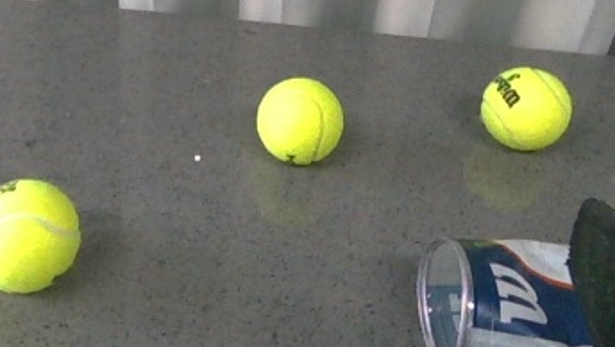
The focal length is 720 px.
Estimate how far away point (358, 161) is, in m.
0.567
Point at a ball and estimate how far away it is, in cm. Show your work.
Position in the image: (299, 113)
Edges: (256, 120), (342, 120)
Apparent size = 342 − 256 = 86 px
True size ≈ 6.5 cm
Depth = focal length × true size ÷ apparent size = 720 × 6.5 ÷ 86 = 54.4 cm
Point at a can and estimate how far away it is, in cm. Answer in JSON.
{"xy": [497, 301], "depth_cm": 36.5}
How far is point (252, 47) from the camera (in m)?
0.726
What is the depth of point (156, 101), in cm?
62.8
